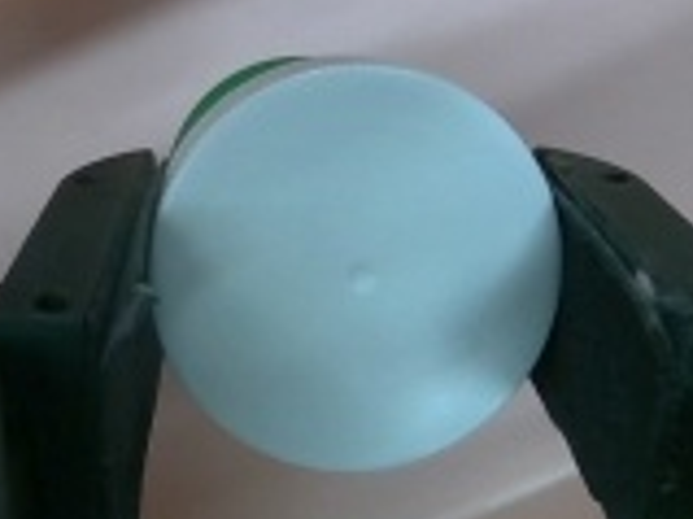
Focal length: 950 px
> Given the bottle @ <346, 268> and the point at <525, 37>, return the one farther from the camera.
That's the point at <525, 37>.
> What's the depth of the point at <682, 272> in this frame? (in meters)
I'd say 0.082 meters.
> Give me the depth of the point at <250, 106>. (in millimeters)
89 millimeters or so.
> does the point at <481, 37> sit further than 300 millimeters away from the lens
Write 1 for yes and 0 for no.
0
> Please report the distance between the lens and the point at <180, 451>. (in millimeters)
210 millimeters or so.
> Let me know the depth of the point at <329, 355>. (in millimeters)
Approximately 94 millimeters.
